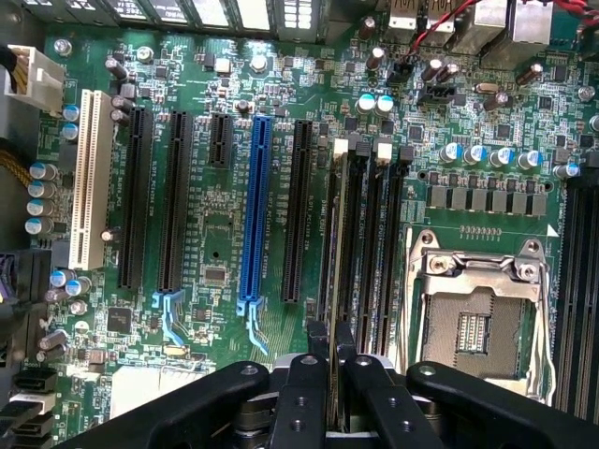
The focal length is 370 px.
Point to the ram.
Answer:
(338, 281)

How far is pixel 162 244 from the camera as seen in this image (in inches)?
7.06

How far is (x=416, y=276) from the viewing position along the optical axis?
186 millimetres

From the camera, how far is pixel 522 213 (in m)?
0.18

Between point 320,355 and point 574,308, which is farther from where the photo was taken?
point 574,308

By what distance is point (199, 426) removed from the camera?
86 mm

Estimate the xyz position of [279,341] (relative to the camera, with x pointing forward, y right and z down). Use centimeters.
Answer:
(18.9, -1.0, 5.8)

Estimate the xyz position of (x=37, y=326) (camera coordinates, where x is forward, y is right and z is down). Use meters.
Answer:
(0.180, -0.129, 0.049)

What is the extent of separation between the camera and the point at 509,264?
0.19 m

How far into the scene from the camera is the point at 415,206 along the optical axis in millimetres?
189

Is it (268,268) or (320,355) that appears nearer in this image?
(320,355)

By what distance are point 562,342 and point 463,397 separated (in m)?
0.14

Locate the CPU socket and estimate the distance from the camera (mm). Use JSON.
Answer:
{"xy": [473, 323], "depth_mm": 187}

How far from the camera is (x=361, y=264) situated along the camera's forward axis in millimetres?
187

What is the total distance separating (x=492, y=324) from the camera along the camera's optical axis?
18.8 centimetres

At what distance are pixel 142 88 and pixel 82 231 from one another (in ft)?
0.25

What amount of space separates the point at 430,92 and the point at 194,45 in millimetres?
122

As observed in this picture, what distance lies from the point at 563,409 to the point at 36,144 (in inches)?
11.93
